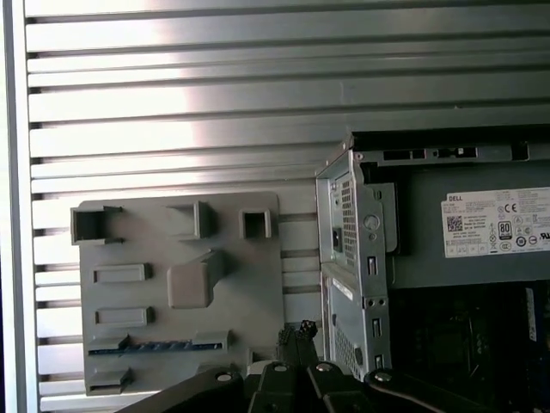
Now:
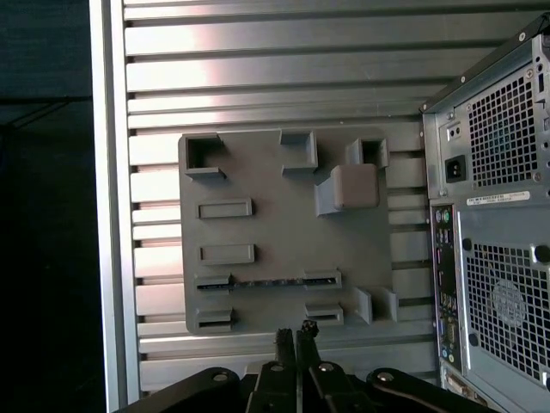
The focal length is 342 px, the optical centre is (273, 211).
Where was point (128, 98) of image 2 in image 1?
[32, 163]
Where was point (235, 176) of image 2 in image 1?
[131, 242]
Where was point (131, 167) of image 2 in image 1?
[34, 231]
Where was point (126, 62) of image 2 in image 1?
[30, 128]
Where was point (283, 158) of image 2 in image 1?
[178, 223]
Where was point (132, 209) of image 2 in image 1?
[35, 271]
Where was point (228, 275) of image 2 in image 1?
[124, 337]
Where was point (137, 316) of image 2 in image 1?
[39, 375]
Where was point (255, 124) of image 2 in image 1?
[154, 189]
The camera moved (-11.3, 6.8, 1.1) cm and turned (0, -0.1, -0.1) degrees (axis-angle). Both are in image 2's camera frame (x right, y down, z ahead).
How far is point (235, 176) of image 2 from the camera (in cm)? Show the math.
Same point in image 1: (131, 242)
Lens distortion: small
With the camera's turn undone = (131, 242) rotated by (0, 0.1, 0.1) degrees = (132, 242)
Shift in x = 132 - 235 = -103 px
Pixels from centre = 132 - 273 = -141 px
Depth = (focal length * move right - pixels from centre * move ahead) / shift = (342 * (-11.3) - (-141) * 1.1) / (-103) = (-3864.6 - (-155.1)) / (-103) = -3709.5 / (-103) = 36.0 cm
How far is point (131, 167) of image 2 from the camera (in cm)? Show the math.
Same point in image 1: (34, 231)
Lens distortion: small
With the camera's turn undone = (34, 231) rotated by (0, 0.1, 0.1) degrees = (35, 231)
Shift in x = 35 - 131 = -96 px
Pixels from centre = 35 - 273 = -238 px
Depth = (focal length * move right - pixels from centre * move ahead) / shift = (342 * (-11.3) - (-238) * 1.1) / (-96) = (-3864.6 - (-261.8)) / (-96) = -3602.8 / (-96) = 37.5 cm
